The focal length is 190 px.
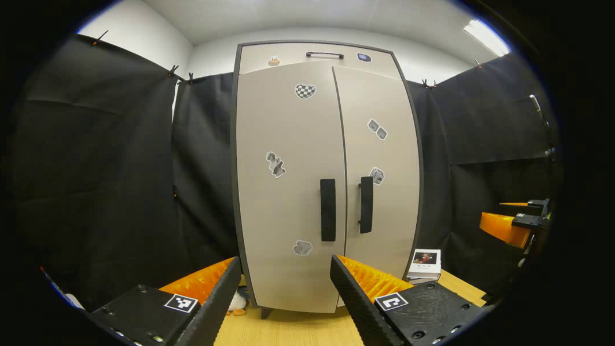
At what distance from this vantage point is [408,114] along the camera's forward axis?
44.9cm

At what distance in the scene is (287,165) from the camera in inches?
16.73

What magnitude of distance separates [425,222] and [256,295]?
110.8 centimetres

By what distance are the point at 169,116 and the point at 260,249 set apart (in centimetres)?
96.2

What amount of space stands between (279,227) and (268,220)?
0.108 feet

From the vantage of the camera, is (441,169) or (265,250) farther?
(441,169)

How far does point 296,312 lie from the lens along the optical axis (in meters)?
0.516

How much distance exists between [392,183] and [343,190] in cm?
14.3

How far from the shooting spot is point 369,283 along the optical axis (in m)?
0.094

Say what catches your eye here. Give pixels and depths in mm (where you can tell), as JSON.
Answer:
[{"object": "tall beige shoe cabinet", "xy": [291, 188], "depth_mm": 425}, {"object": "wooden floor", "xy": [298, 343]}, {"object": "small plush toy", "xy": [236, 303], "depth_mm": 495}]

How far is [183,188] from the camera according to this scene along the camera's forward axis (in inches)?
33.81

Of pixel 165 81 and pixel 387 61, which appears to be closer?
pixel 387 61

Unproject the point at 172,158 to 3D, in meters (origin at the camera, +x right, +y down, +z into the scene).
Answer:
(-0.764, -0.100, 0.837)

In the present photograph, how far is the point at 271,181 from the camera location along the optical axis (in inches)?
16.58

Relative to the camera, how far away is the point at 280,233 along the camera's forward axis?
0.423m

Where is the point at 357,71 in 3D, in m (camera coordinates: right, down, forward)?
(0.147, -0.323, 0.432)

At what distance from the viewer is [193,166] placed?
2.889 feet
